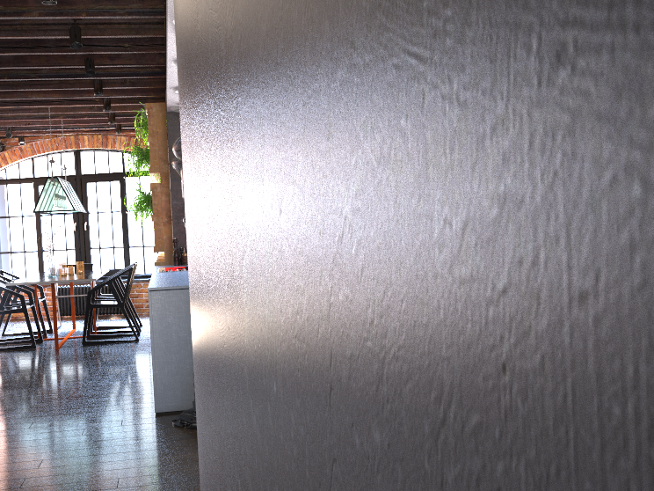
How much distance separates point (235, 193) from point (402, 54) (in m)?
0.60

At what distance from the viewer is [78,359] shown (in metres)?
7.42

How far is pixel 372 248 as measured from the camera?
0.95ft

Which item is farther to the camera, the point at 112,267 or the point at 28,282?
the point at 112,267

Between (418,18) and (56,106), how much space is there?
880 centimetres

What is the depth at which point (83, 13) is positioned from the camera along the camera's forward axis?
4.97 m

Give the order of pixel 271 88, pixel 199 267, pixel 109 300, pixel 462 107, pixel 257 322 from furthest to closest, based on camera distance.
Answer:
pixel 109 300
pixel 199 267
pixel 257 322
pixel 271 88
pixel 462 107

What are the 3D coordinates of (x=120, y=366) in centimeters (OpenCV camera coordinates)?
(-186, 109, 695)

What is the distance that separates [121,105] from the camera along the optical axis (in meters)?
9.01

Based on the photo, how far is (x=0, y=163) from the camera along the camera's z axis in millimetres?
11182

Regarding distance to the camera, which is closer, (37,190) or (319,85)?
(319,85)

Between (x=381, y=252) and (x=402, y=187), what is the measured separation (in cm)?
3

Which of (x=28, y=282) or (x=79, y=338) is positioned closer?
(x=28, y=282)

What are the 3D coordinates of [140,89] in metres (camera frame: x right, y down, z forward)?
(-1.94, -1.62, 8.04)

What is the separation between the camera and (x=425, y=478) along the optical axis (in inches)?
9.5

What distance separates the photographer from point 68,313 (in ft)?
36.1

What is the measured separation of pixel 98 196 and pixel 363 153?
159 feet

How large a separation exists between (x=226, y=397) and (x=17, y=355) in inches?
289

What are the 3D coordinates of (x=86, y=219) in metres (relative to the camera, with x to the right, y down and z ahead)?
(-3.49, -0.38, 11.20)

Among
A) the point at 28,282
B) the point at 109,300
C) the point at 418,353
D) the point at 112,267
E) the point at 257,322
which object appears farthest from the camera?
the point at 112,267

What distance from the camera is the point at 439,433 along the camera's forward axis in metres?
0.23

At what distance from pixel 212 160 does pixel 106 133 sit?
34.1 feet

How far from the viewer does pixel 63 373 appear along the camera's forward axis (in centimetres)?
671
